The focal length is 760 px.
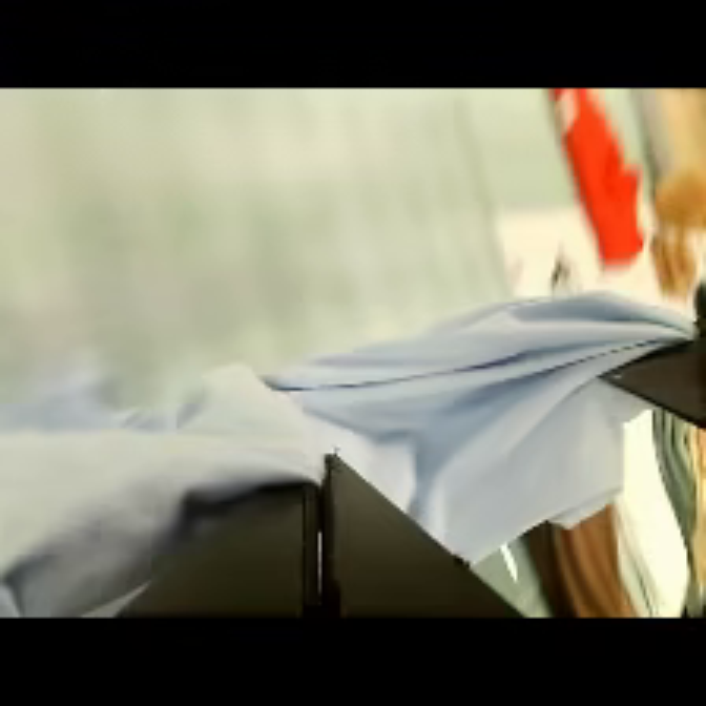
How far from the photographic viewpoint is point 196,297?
1.529 feet

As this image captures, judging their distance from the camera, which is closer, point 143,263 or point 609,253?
point 143,263

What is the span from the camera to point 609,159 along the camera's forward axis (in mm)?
1270

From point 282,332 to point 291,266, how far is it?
5.3 cm

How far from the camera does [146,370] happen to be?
1.393 ft

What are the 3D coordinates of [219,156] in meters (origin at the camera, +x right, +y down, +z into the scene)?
(-0.071, -0.135, 0.487)

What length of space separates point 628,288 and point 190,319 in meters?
0.92

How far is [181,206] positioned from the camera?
0.46 meters

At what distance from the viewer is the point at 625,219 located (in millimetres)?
1267

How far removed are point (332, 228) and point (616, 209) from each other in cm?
81.1

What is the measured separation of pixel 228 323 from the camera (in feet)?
1.59

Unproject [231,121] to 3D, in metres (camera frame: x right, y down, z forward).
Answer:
(-0.064, -0.161, 0.499)

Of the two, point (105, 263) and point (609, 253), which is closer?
point (105, 263)

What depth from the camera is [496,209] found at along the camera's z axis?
85.1cm

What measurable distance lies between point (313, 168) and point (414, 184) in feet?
0.52

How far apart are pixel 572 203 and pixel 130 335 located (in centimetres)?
81.7

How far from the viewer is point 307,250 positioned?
559 millimetres

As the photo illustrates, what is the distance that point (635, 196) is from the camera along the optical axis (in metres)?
1.34

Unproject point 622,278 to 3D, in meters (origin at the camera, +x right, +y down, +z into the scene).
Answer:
(0.458, -0.135, 1.182)

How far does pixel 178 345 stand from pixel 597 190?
92.6 cm

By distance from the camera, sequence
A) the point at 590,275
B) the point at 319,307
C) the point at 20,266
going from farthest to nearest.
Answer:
the point at 590,275, the point at 319,307, the point at 20,266

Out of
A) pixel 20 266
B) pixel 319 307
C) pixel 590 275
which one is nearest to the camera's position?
pixel 20 266

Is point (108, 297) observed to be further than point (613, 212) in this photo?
No
